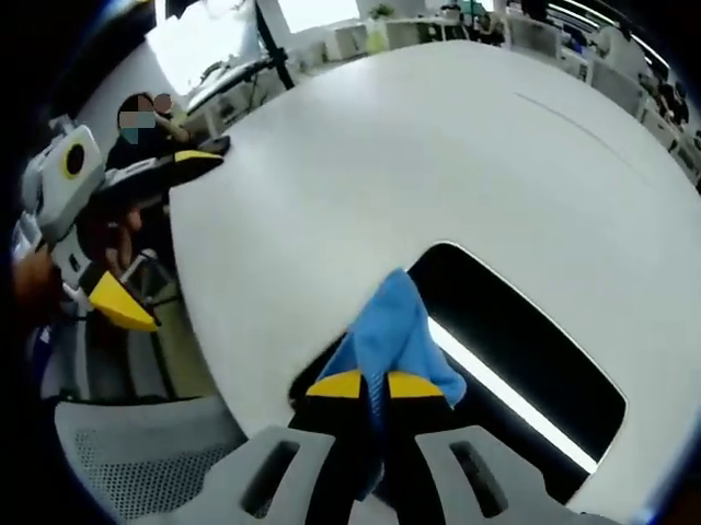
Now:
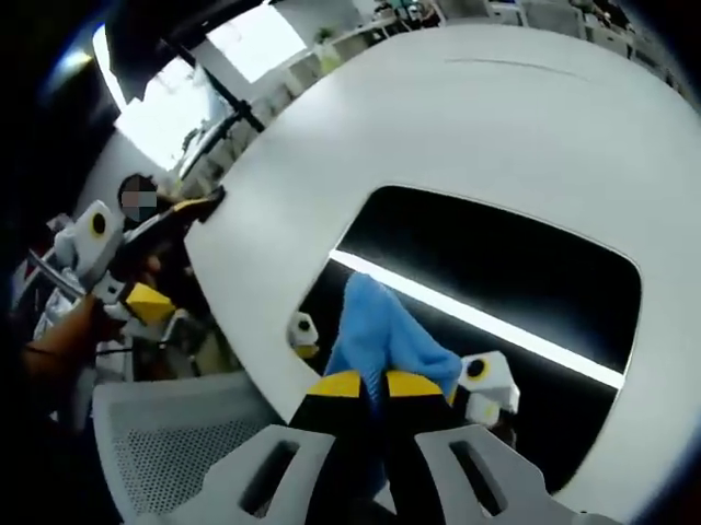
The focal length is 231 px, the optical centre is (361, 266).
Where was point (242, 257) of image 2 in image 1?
[232, 246]
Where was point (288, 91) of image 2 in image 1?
[324, 52]
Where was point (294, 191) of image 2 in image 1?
[317, 185]
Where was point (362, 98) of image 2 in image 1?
[422, 98]
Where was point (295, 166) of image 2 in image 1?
[324, 150]
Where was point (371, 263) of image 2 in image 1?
hidden
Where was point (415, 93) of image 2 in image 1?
[487, 122]
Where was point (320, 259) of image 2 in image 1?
[339, 303]
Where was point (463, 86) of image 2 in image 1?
[538, 140]
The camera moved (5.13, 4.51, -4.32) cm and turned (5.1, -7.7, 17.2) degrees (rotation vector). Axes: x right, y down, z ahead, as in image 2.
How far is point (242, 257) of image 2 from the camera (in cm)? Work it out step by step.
Match in image 1: (232, 246)
Lens distortion: too large to triangulate
Depth by eye ~ 26.6 cm
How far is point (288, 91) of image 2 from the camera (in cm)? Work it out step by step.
Match in image 1: (324, 52)
Lens distortion: too large to triangulate
Depth by eye ~ 309.5 cm
